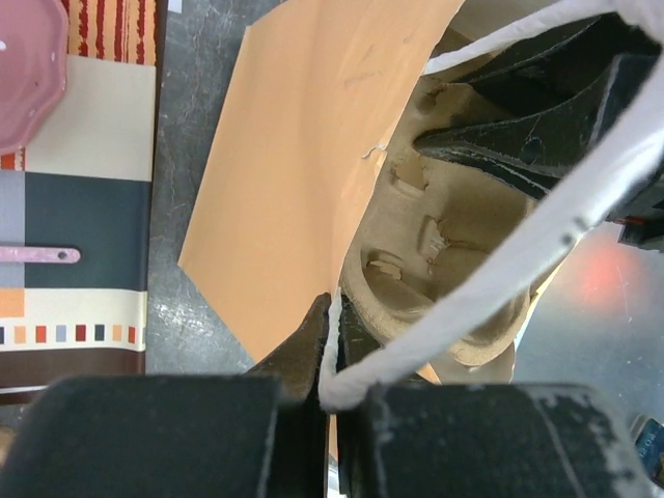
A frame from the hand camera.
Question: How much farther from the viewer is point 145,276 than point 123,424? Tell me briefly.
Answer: The gap is 31.2cm.

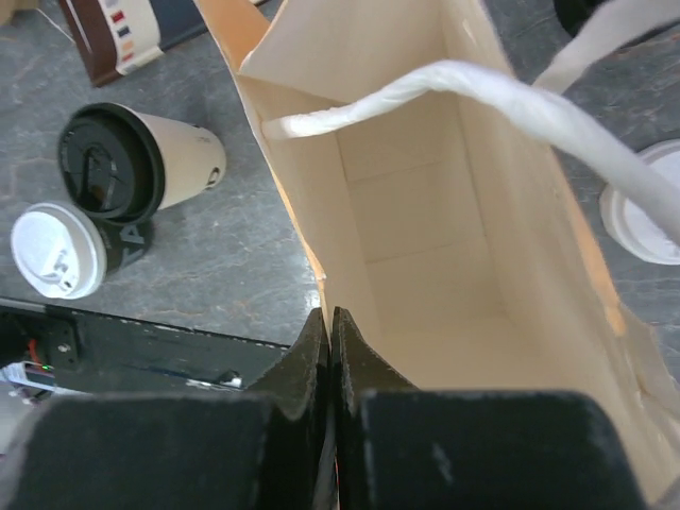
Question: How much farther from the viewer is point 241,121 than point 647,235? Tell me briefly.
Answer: The gap is 8.6cm.

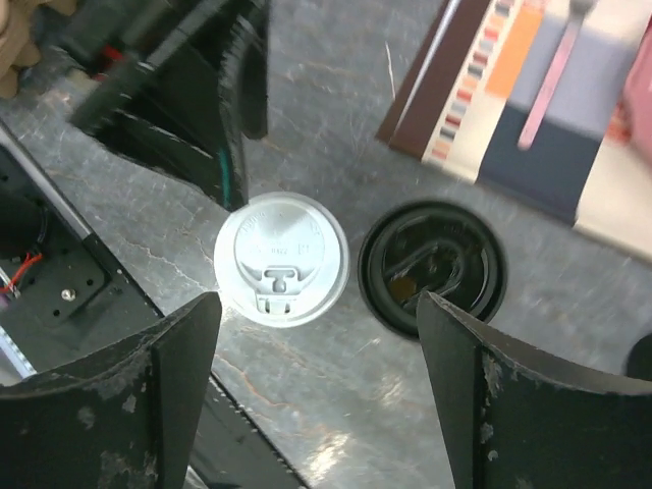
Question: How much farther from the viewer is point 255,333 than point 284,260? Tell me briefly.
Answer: The gap is 9.6cm.

